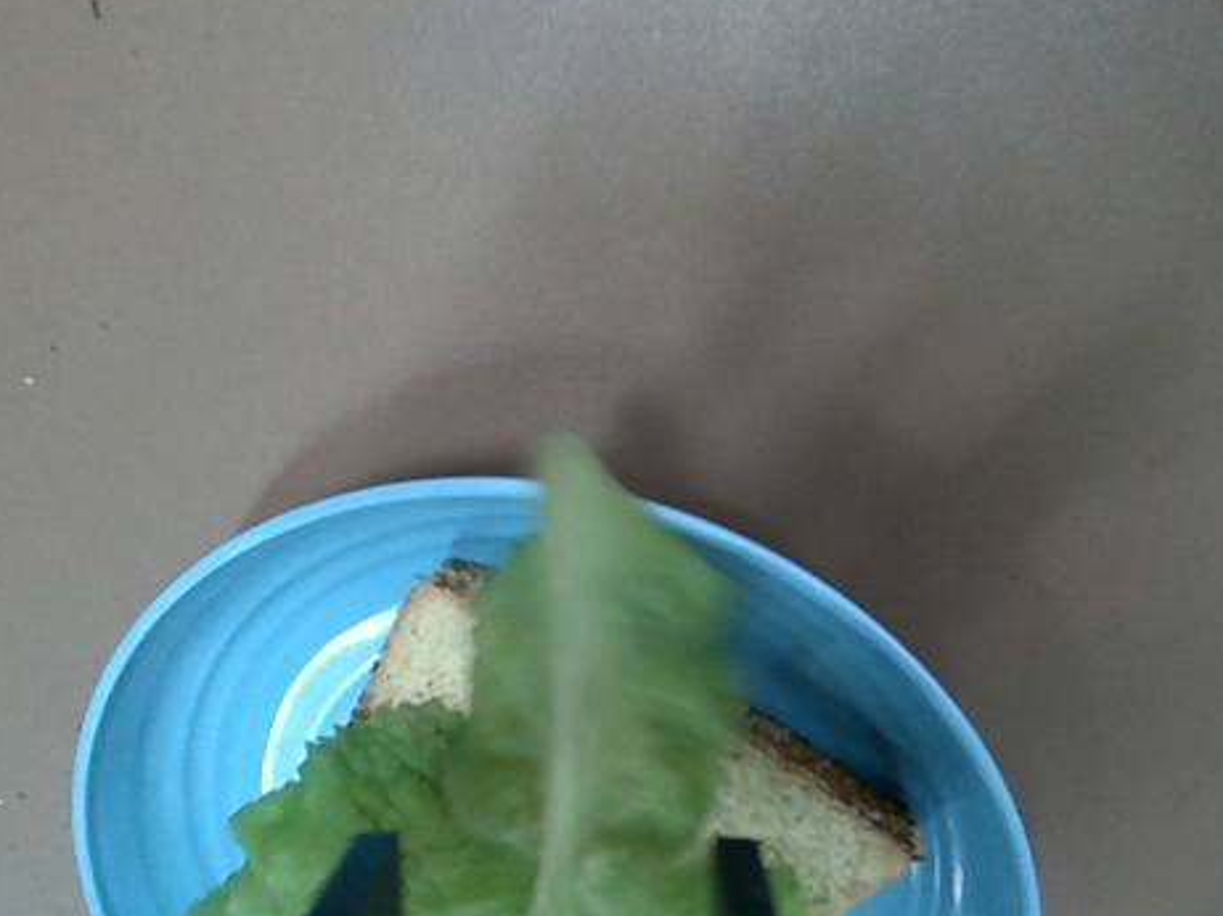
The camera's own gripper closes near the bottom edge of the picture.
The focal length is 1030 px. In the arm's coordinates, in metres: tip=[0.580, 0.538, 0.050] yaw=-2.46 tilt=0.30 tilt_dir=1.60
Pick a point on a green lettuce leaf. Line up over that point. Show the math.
Green lettuce leaf: pixel (570, 782)
Going straight down, the gripper lands at: (560, 893)
Error right in the picture ~ 0.003 m
Error up in the picture ~ 0.023 m
Picture right, in the arm's axes = (cos(yaw), sin(yaw)) = (cos(-2.46), sin(-2.46)) = (-0.777, -0.630)
Picture up, in the arm's axes = (-sin(yaw), cos(yaw)) = (0.630, -0.777)
Move = error right * picture right + error up * picture up = 0.003 * (-0.777, -0.630) + 0.023 * (0.630, -0.777) = (0.012, -0.020) m
Target = tip + move = (0.580, 0.538) + (0.012, -0.020) = (0.592, 0.518) m
Length of the move = sqrt(0.012**2 + (-0.020)**2) = 0.023 m
Lined up before the move (within 0.02 m)? 0.023 >= 0.02, so no
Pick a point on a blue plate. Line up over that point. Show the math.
Blue plate: pixel (173, 755)
Going straight down, the gripper lands at: (560, 893)
Error right in the picture ~ -0.092 m
Error up in the picture ~ -0.007 m (measured in the arm's xy plane; from this camera angle, the point appears above the landing spot)
Picture right, in the arm's axes = (cos(yaw), sin(yaw)) = (cos(-2.46), sin(-2.46)) = (-0.777, -0.630)
Picture up, in the arm's axes = (-sin(yaw), cos(yaw)) = (0.630, -0.777)
Move = error right * picture right + error up * picture up = -0.092 * (-0.777, -0.630) + (-0.007) * (0.630, -0.777) = (0.067, 0.063) m
Target = tip + move = (0.580, 0.538) + (0.067, 0.063) = (0.647, 0.601) m
Length of the move = sqrt(0.067**2 + 0.063**2) = 0.092 m
Lined up before the move (within 0.02 m)? 0.092 >= 0.02, so no
